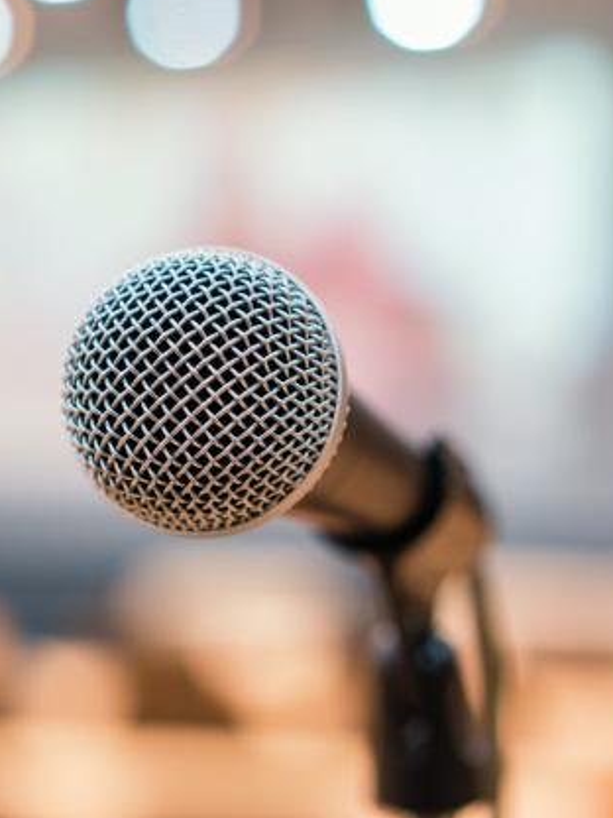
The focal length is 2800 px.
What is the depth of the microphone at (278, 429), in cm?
45.3
